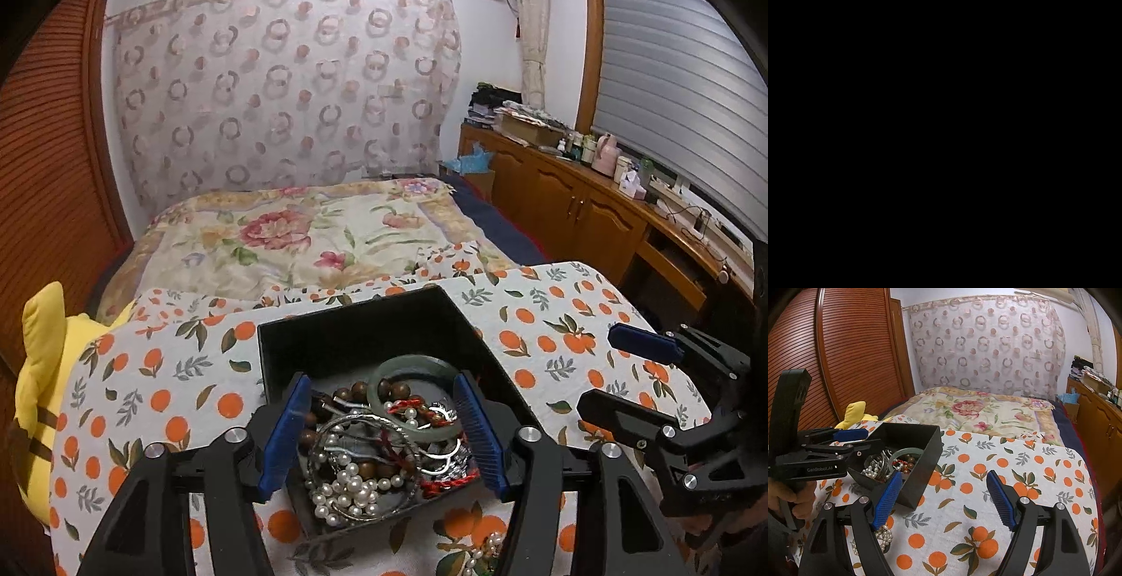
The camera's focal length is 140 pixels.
Prompt: Check whether the distance from the camera to the surface at x=1031, y=403 is below 210 cm.
[A] Yes [B] No
Response: A

Prompt: Tell me how far into the scene the box at x=922, y=443 sits, measured from the camera.
[A] 25 cm [B] 16 cm
Response: A

Prompt: What's the distance from my viewpoint to the surface at x=961, y=327?
[A] 69 cm [B] 145 cm
Response: B

Prompt: Estimate depth: the surface at x=988, y=378.
[A] 179 cm [B] 594 cm [C] 398 cm [D] 267 cm
Response: A

Prompt: What's the length of the vector from the box at x=922, y=443 to the surface at x=961, y=327?
[A] 199 cm [B] 95 cm [C] 419 cm
Response: A

Prompt: I want to know how far the surface at x=906, y=529 is from the camera.
[A] 21 cm [B] 15 cm
Response: B

Prompt: Work out how far the surface at x=956, y=384 is from the surface at x=906, y=529.
[A] 71 cm [B] 368 cm [C] 123 cm [D] 213 cm
Response: D

Prompt: Tell me the distance from the camera to the surface at x=956, y=384.
[A] 96 cm [B] 203 cm
Response: B

